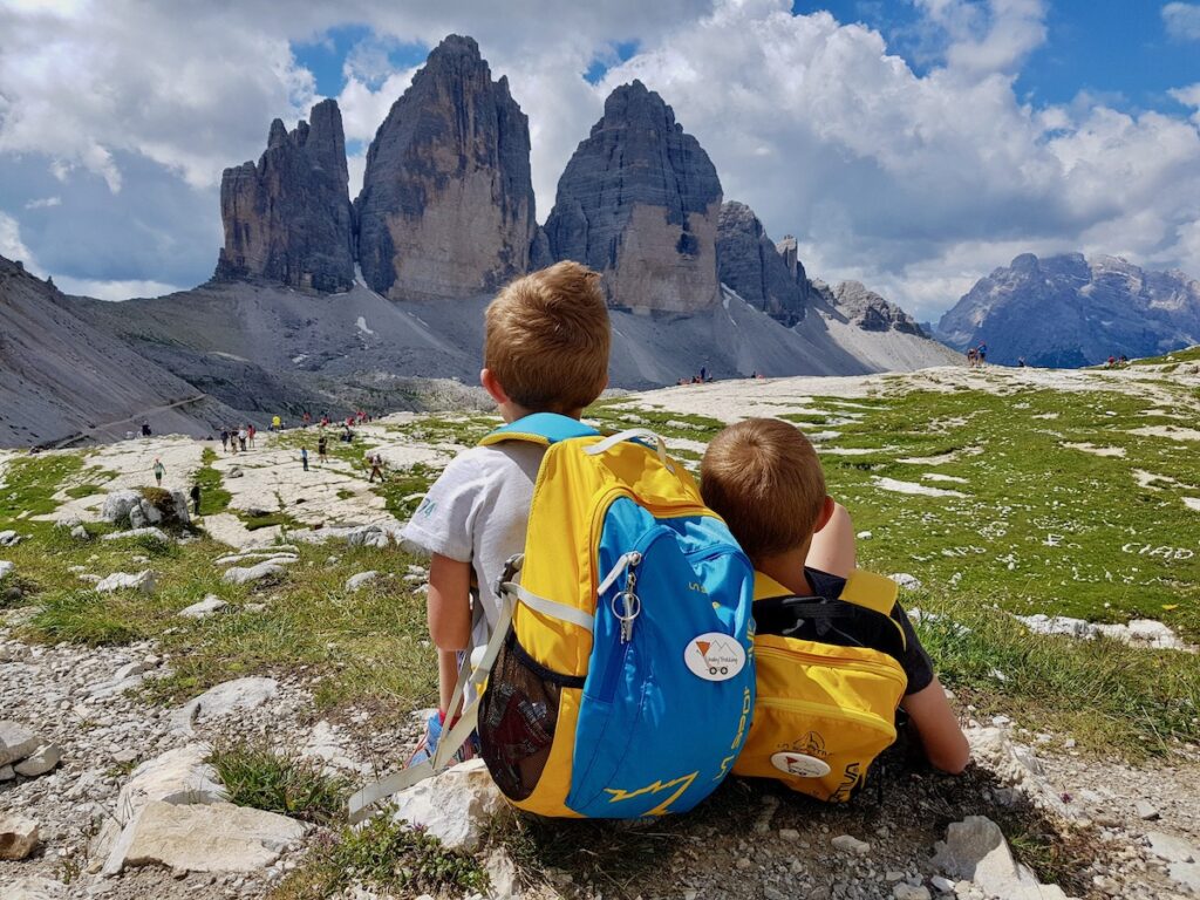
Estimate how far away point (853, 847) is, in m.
3.56
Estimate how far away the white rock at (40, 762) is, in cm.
484.8
